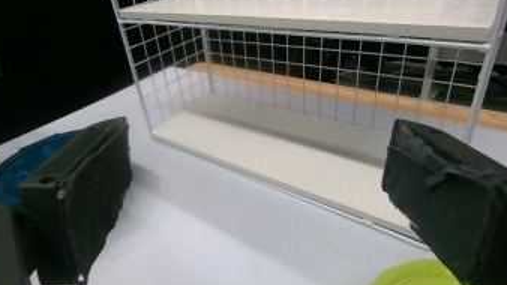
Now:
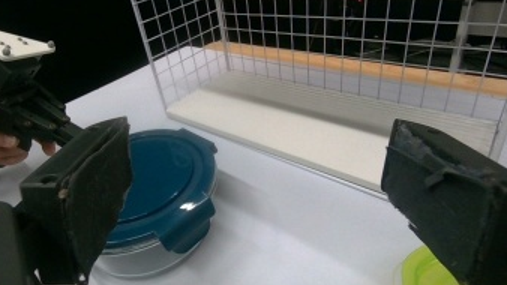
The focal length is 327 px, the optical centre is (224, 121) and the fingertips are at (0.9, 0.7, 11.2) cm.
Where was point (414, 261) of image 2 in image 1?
[382, 284]
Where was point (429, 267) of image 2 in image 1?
out of view
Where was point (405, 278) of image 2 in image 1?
out of view
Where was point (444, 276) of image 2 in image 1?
out of view
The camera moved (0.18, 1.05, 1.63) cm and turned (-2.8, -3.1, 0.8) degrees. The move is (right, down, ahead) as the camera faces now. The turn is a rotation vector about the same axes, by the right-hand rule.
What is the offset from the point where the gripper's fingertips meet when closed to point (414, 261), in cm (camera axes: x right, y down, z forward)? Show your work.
Same point in image 1: (382, 284)
Lens distortion: small, but the parallax is too slight for a reliable depth
Depth by eye ≈ 18.7 cm
Right of the camera ≈ 11.0 cm
Down from the camera ≈ 8.1 cm
From the fingertips = (right, down, depth) − fingertips = (11.0, 8.1, 18.7) − (0.9, 0.7, 11.2) = (10.1, 7.4, 7.5) cm
Between the fingers? no
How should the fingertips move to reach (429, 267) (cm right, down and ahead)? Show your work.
Same point in image 1: out of view, so can't triangulate
Depth by eye ≈ 18.8 cm
Right of the camera ≈ 11.9 cm
Down from the camera ≈ 8.5 cm
From the fingertips = (right, down, depth) − fingertips = (11.9, 8.5, 18.8) − (0.9, 0.7, 11.2) = (11.0, 7.8, 7.6) cm
Between the fingers? no
